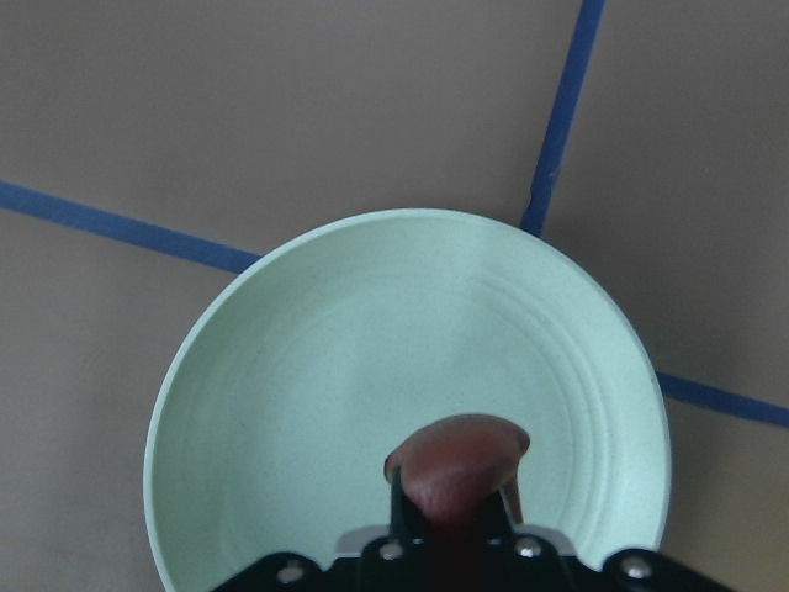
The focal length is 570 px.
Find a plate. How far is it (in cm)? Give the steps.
Position in the image: (392, 321)
Edge pixels: (154, 409), (655, 377)
Apparent size = √((655 - 154)² + (409 - 377)²) = 502 px
Real size ≈ 18.6 cm
Depth = focal length × real size / apparent size = 570 × 18.6 / 502 = 21.1 cm
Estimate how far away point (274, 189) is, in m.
0.232
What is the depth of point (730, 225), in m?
0.253
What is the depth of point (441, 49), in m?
0.240
